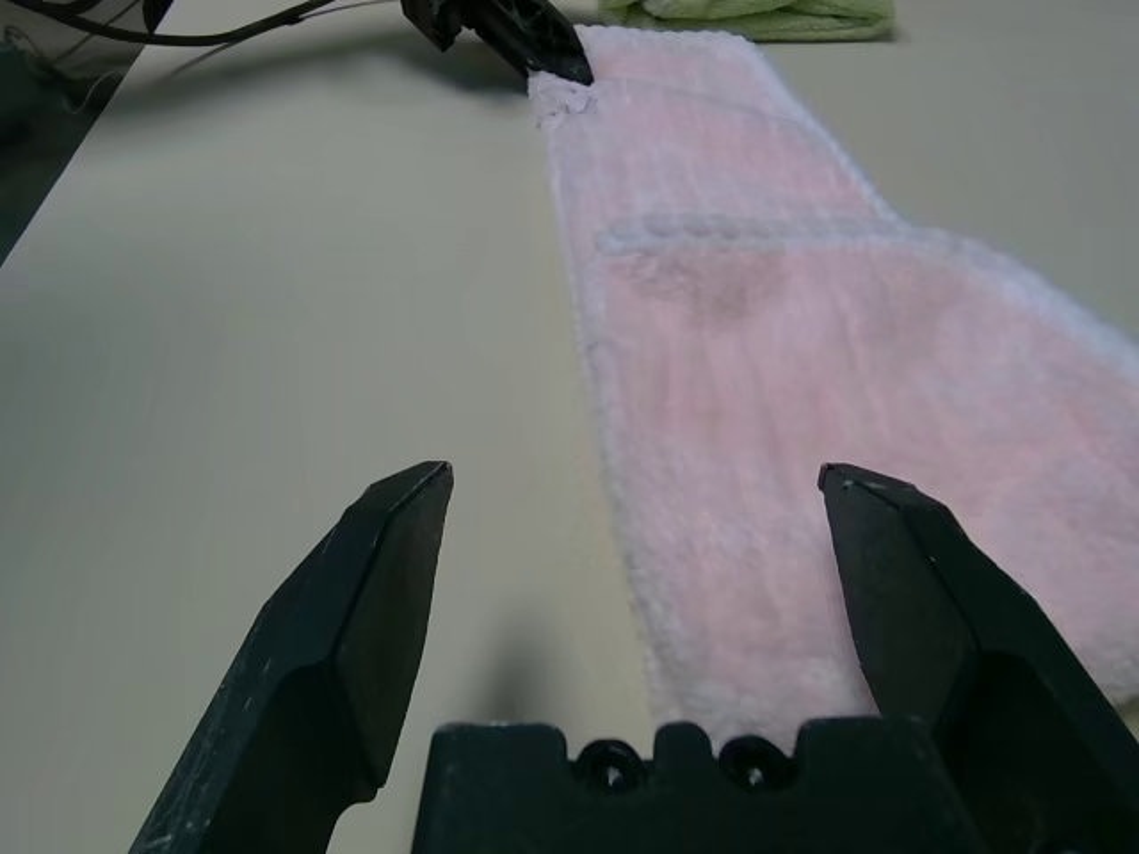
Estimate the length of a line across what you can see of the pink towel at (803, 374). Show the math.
Actual span ~ 13.4 cm
Edge pixels: (598, 415), (1091, 318)
Apparent span = sqrt((1091 - 598)**2 + (415 - 318)**2) = 502 px
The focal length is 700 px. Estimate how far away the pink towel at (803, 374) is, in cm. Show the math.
Depth = focal length * actual span / apparent span = 700 * 13.4 / 502 = 18.7 cm
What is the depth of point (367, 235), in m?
0.26
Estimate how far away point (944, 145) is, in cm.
32.1
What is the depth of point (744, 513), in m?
0.17
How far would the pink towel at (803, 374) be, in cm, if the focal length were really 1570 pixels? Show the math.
Depth = focal length * actual span / apparent span = 1570 * 13.4 / 502 = 41.9 cm
